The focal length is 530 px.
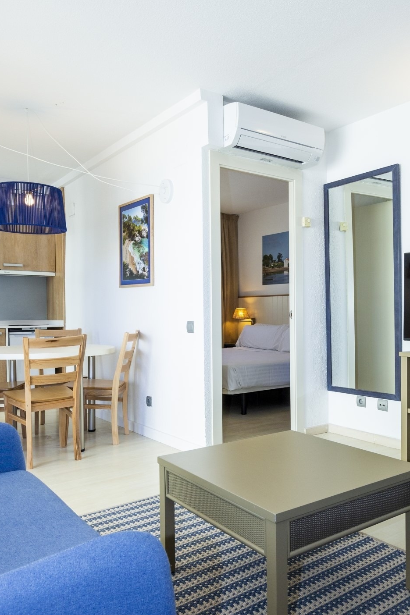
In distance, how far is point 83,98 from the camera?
12.6 ft

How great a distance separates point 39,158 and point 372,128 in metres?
3.08

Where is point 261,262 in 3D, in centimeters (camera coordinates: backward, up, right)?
(-759, 62, 81)

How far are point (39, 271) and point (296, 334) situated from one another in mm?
3323

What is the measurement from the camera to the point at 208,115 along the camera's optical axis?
3.70 m

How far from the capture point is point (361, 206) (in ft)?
14.1

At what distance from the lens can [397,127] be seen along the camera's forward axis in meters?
3.94

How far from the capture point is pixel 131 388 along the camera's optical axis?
4.68m

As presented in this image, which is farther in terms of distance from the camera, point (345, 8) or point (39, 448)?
point (39, 448)

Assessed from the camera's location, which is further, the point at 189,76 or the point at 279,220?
the point at 279,220

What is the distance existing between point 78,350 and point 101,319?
1.47 m

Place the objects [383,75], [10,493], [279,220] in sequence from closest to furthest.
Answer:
1. [10,493]
2. [383,75]
3. [279,220]

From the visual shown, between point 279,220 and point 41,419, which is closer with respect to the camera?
point 41,419

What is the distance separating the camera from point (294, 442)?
7.37 feet

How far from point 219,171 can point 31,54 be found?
53.0 inches

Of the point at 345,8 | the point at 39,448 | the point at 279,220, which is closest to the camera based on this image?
the point at 345,8

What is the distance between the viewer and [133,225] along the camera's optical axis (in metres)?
4.61

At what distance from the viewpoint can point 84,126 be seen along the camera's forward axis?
14.4ft

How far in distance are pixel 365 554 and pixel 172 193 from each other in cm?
286

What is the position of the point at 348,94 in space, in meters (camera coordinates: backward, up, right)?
(-3.73, 1.46, 1.00)

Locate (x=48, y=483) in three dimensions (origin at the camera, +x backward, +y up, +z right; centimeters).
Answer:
(-319, -107, -94)

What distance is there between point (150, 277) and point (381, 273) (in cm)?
184

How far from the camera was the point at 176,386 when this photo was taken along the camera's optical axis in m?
4.02
